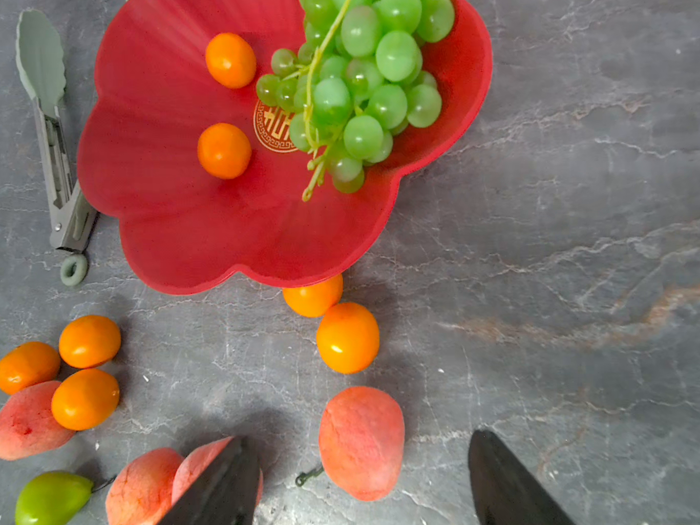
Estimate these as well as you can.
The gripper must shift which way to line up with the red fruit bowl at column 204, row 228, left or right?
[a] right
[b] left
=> b
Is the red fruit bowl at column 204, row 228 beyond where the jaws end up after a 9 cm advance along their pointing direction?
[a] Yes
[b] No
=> a
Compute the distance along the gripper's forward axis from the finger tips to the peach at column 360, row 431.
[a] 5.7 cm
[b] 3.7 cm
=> b
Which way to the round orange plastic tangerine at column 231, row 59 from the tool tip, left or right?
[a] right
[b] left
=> b
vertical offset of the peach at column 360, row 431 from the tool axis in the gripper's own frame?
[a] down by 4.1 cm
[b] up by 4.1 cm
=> a
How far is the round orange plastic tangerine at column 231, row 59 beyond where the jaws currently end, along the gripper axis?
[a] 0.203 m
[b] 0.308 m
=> a
